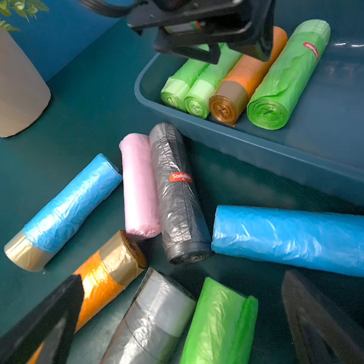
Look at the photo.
Give the vertical distance between the gripper's pointing direction and the grey roll at [153, 318] in the hand-mounted camera view. In centimeters, please.
Down: 8.1 centimeters

State the lateral offset of the grey roll at [153, 318] with respect to the gripper tips. In centimeters, please.
Left: 2.1 centimeters

Range to the bright green loose roll at [216, 324], in centimeters?
About 15.1 centimeters

In the wrist camera, up or down from the end effector centerline, how far is the bright green loose roll at [216, 324], in centimeters?
Down: 7.3 centimeters

Tell me if the bright green loose roll at [216, 324] is further right than the fingers. Yes or no?
Yes

